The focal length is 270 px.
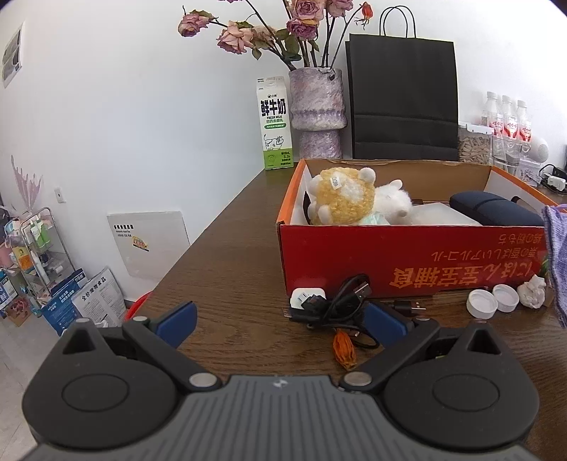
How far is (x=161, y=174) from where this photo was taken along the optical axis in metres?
0.840

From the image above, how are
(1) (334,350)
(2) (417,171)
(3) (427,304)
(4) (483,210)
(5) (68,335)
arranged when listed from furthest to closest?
(2) (417,171) > (4) (483,210) > (3) (427,304) > (1) (334,350) > (5) (68,335)

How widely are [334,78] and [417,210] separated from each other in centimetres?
39.9

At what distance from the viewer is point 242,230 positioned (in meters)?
0.363

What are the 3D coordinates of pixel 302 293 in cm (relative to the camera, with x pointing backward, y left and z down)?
(-20.4, -1.6, 4.4)

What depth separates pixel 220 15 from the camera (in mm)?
546

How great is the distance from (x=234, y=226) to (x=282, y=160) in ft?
1.062

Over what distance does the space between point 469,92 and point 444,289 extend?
66.2 cm

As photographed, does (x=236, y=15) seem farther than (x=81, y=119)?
No

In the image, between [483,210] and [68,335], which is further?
[483,210]

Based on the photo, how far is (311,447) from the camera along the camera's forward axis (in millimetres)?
38

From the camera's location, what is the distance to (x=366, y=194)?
0.721 ft

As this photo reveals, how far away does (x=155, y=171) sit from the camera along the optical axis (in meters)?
0.837

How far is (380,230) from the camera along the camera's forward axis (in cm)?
17.8

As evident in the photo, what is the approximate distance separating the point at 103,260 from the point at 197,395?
1.426 m

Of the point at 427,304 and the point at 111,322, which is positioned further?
the point at 111,322

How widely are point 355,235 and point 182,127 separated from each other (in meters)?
0.750

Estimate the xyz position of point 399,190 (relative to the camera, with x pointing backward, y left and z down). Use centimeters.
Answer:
(-28.1, -13.6, -5.4)

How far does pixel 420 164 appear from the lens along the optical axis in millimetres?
358

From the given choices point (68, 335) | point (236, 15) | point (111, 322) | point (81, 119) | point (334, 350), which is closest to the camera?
point (68, 335)

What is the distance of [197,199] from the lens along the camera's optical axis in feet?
2.816

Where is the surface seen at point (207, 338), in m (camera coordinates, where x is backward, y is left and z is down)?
(-0.195, 0.059, 0.081)

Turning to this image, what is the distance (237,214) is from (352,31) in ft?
1.826
